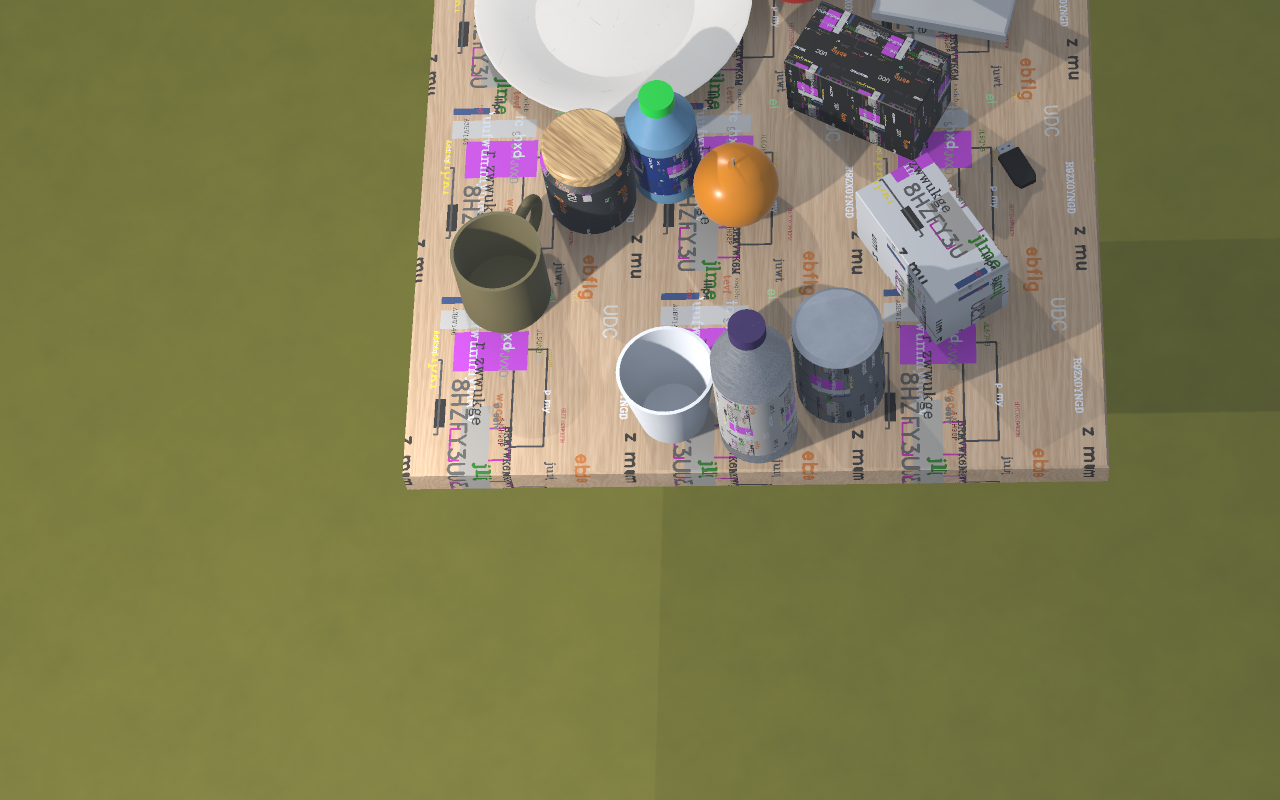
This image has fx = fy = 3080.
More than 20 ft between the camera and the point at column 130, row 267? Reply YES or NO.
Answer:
NO.
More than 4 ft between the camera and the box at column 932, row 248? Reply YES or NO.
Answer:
YES.
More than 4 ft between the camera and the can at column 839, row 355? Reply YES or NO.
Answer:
YES.
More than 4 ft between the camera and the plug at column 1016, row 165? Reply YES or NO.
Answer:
YES.
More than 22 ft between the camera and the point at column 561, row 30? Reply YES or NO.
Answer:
NO.
